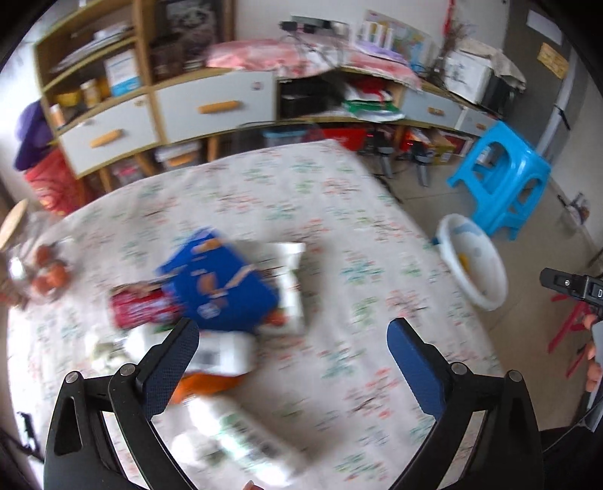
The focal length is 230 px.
Is point (432, 289) or is point (179, 74) the farther one from the camera? Use a full sentence. -> Out of point (432, 289) and point (179, 74), the one further from the camera is point (179, 74).
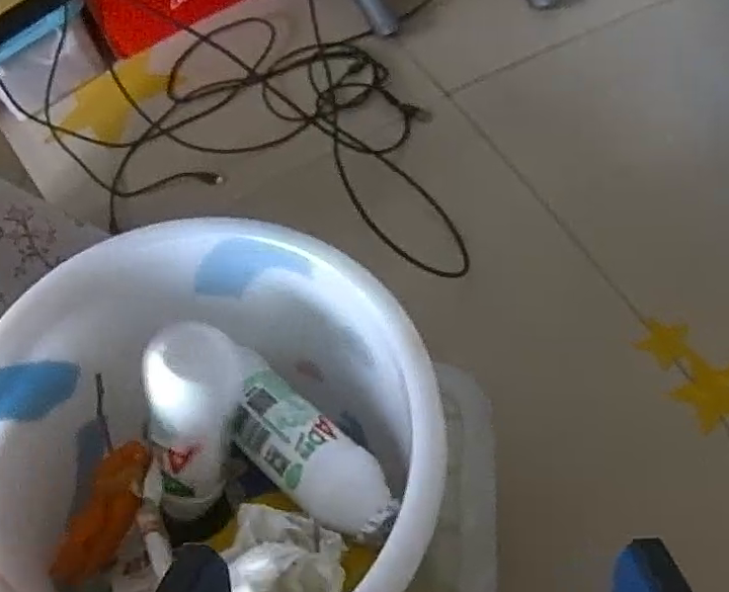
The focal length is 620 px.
Is point (415, 145) or is point (702, 520) the farther one from the camera? Use a full sentence. -> Out of point (415, 145) and point (702, 520), the one further from the camera is point (415, 145).
